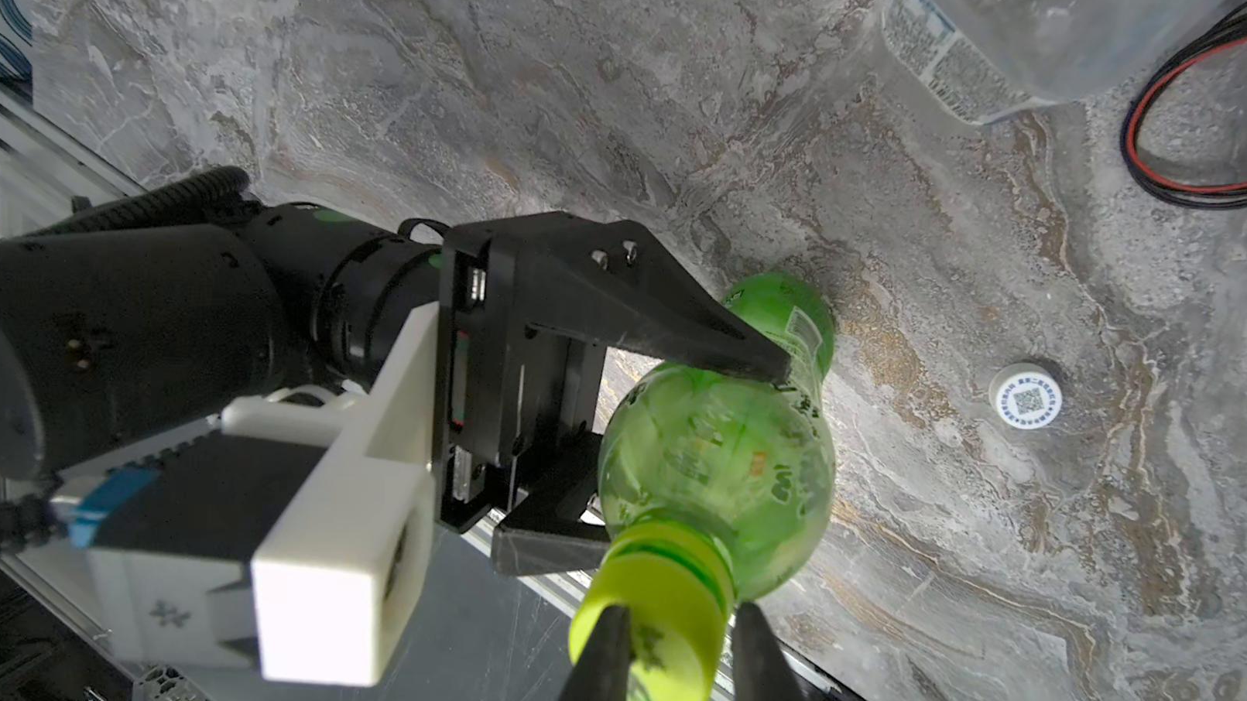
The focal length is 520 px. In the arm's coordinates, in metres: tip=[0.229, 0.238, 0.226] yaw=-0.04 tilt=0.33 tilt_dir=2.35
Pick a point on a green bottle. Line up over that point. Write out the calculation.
Green bottle: at (716, 451)
Spot straight below the gripper: (693, 623)
Error right in the picture ≈ -0.005 m (as if seen from straight overhead; perspective puts the point's pixel right of the landing spot)
Error up in the picture ≈ 0.014 m
Picture right, in the arm's axes = (cos(yaw), sin(yaw)) = (cos(-0.04), sin(-0.04)) = (0.999, -0.040)
Picture up, in the arm's axes = (-sin(yaw), cos(yaw)) = (0.040, 0.999)
Move = error right × picture right + error up × picture up = -0.005 × (0.999, -0.040) + 0.014 × (0.040, 0.999) = (-0.004, 0.014) m
Goal = tip + move = (0.229, 0.238) + (-0.004, 0.014) = (0.225, 0.252) m
Length of the move = √((-0.004)² + 0.014²) = 0.015 m
Lined up to begin with (within 0.02 m)? 0.015 < 0.02, so yes
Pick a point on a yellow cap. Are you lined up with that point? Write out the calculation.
Yellow cap: at (664, 573)
Spot straight below the gripper: (693, 623)
Error right in the picture ≈ -0.007 m
Error up in the picture ≈ 0.006 m
Picture right, in the arm's axes = (cos(yaw), sin(yaw)) = (cos(-0.04), sin(-0.04)) = (0.999, -0.040)
Picture up, in the arm's axes = (-sin(yaw), cos(yaw)) = (0.040, 0.999)
Move = error right × picture right + error up × picture up = -0.007 × (0.999, -0.040) + 0.006 × (0.040, 0.999) = (-0.007, 0.006) m
Goal = tip + move = (0.229, 0.238) + (-0.007, 0.006) = (0.222, 0.244) m
Length of the move = √((-0.007)² + 0.006²) = 0.009 m
Lined up (within 0.02 m)? 0.009 < 0.02, so yes
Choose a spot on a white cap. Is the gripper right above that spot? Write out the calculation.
White cap: at (1026, 396)
Spot straight below the gripper: (693, 623)
Error right in the picture ≈ 0.125 m
Error up in the picture ≈ -0.015 m (as if seen from straight overhead; perspective puts the point's pixel above the landing spot)
Picture right, in the arm's axes = (cos(yaw), sin(yaw)) = (cos(-0.04), sin(-0.04)) = (0.999, -0.040)
Picture up, in the arm's axes = (-sin(yaw), cos(yaw)) = (0.040, 0.999)
Move = error right × picture right + error up × picture up = 0.125 × (0.999, -0.040) + (-0.015) × (0.040, 0.999) = (0.124, -0.020) m
Goal = tip + move = (0.229, 0.238) + (0.124, -0.020) = (0.353, 0.218) m
Length of the move = √(0.124² + (-0.020)²) = 0.126 m
Lined up (within 0.02 m)? 0.126 ≥ 0.02, so no
